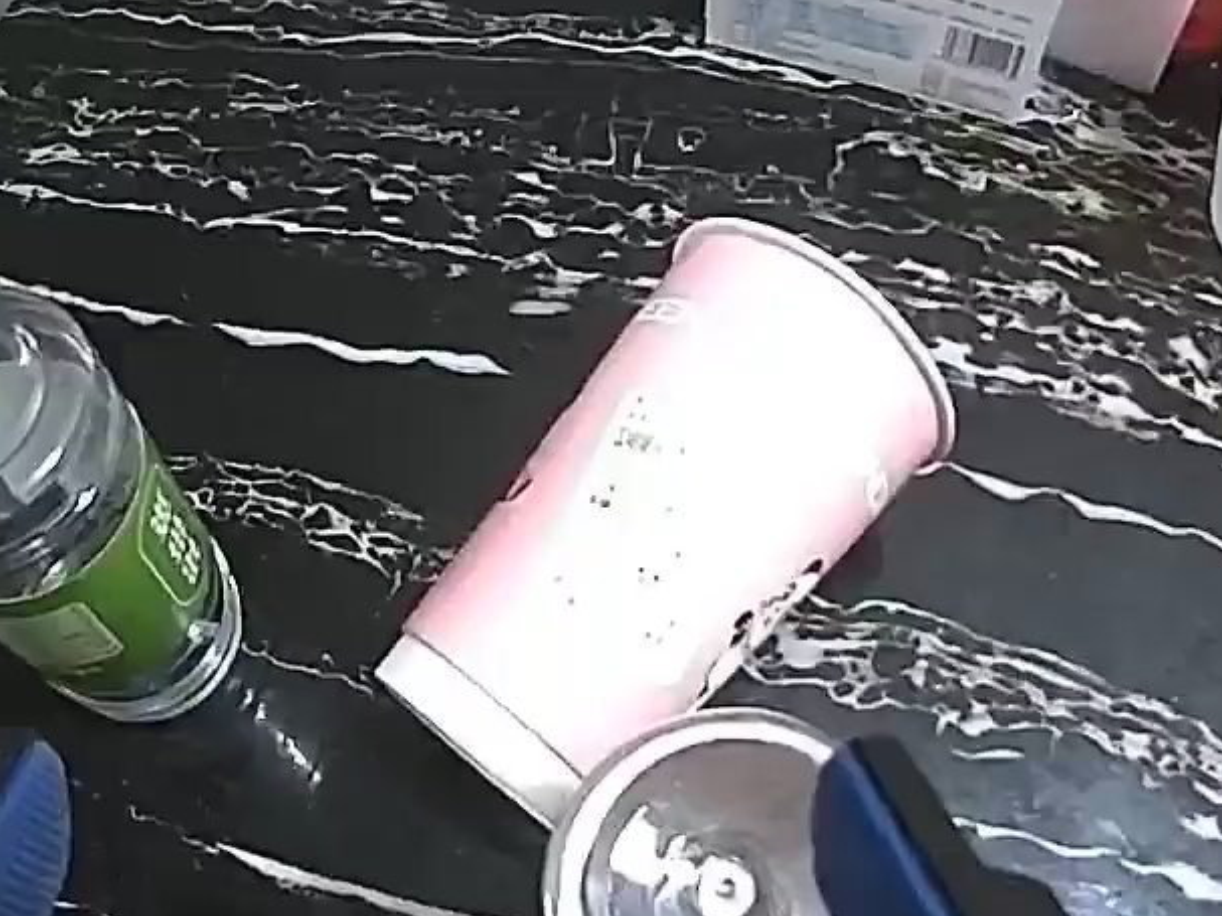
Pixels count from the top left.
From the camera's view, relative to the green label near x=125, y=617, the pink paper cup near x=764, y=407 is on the right.
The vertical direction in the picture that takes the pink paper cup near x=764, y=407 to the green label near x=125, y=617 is down.
